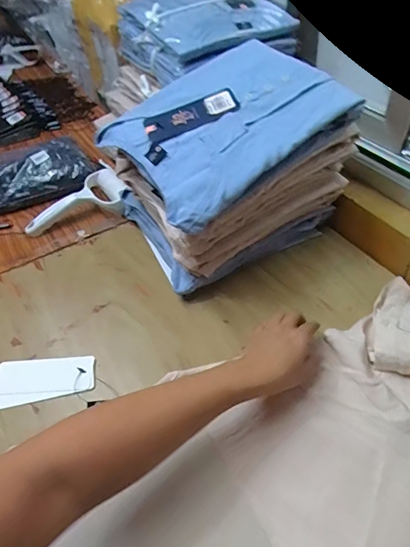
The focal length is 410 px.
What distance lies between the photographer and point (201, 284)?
55.0cm

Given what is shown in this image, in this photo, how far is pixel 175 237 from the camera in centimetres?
49.7

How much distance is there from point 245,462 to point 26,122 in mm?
889

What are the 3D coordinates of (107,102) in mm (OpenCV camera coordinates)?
(-203, -356, 844)

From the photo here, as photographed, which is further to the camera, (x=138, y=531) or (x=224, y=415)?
(x=224, y=415)

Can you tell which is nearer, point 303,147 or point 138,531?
point 138,531

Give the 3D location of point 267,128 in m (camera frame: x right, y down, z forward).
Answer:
(0.075, -0.173, 0.485)

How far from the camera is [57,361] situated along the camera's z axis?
0.503m

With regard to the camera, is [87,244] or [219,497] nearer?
[219,497]

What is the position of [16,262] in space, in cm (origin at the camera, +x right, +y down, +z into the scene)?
(-30.0, -1.8, 64.6)

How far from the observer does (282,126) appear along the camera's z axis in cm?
48.1

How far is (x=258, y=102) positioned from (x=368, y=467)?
43.2cm

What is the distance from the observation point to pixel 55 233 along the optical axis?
0.697 metres

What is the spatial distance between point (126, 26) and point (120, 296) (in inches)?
19.37

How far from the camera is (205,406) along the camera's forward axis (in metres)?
0.357

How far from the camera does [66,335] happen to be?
540mm

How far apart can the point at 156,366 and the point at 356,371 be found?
23.5 cm

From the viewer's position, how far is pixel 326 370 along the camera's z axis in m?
0.473

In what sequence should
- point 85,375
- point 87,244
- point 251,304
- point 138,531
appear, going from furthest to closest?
point 87,244, point 251,304, point 85,375, point 138,531

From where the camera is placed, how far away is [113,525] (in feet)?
1.231

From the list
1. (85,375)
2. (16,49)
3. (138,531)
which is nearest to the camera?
(138,531)

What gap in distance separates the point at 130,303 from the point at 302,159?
0.298 metres

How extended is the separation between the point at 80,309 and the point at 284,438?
31.3cm
